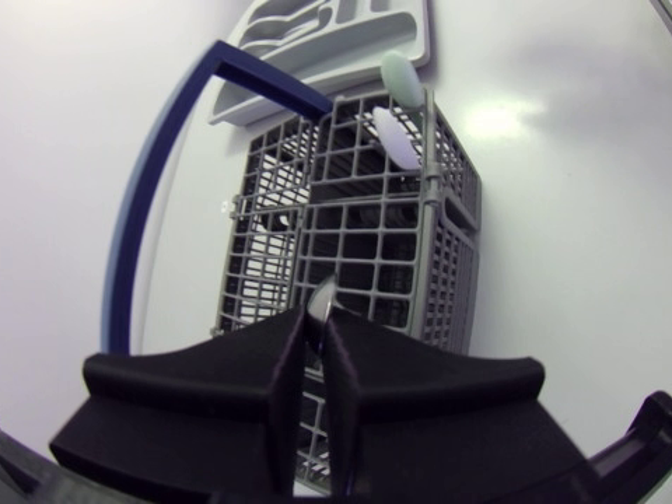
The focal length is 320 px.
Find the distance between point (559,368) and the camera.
17.1 cm

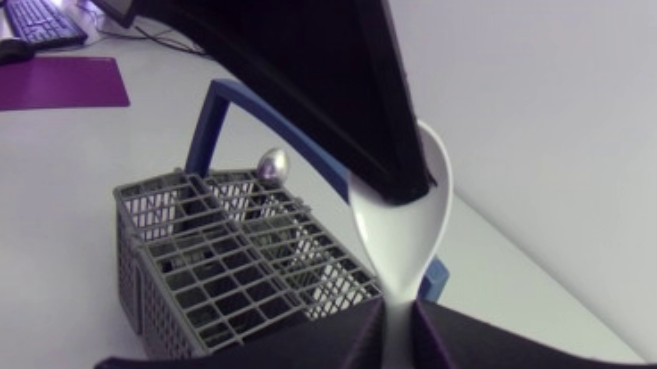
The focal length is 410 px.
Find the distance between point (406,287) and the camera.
10.1 cm

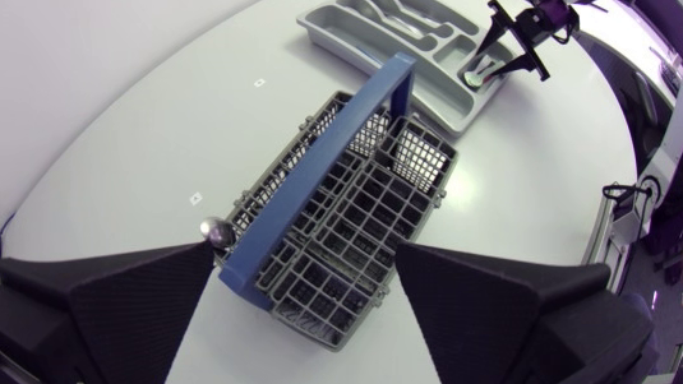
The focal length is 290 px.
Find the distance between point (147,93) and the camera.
47.8 cm

